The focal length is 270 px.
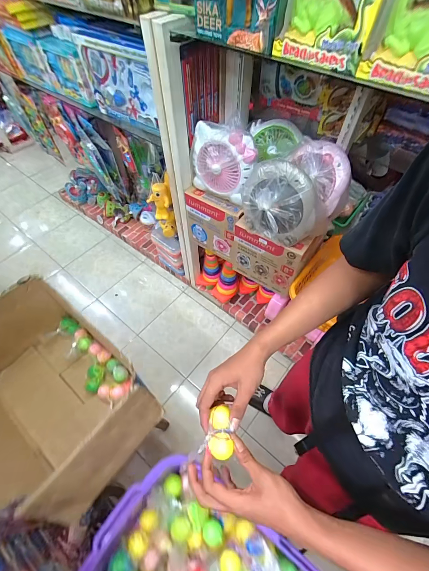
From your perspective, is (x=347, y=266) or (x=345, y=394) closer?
(x=345, y=394)

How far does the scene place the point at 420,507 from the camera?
292 millimetres

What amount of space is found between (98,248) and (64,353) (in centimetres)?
121.5

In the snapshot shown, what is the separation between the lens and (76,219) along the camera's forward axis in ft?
6.988

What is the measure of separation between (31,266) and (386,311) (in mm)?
2117

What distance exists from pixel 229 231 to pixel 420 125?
727 millimetres

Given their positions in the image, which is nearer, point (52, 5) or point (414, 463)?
point (414, 463)

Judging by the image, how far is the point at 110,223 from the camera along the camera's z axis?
6.366ft

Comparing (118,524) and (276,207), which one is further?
(276,207)

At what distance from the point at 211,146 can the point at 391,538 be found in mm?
1021

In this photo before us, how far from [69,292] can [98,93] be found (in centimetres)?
123.1

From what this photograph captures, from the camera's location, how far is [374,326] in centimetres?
33.7

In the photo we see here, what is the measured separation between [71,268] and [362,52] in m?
1.816

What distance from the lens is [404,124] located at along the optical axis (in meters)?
0.919

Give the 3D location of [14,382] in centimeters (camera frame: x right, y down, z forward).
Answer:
(-58.8, 28.4, 78.2)

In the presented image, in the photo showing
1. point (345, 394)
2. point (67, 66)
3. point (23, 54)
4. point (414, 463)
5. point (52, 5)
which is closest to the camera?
point (414, 463)

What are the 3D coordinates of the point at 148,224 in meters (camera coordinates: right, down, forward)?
(-0.457, -0.423, 1.843)

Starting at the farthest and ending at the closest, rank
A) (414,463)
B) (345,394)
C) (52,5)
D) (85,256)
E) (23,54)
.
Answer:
(85,256)
(23,54)
(52,5)
(345,394)
(414,463)

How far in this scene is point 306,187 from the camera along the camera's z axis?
767 mm

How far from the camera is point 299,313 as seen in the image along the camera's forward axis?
18.11 inches

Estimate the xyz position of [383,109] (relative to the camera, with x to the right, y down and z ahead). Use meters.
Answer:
(0.559, -0.586, 0.885)

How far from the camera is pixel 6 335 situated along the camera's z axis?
0.850 meters

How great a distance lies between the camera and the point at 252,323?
154.5cm
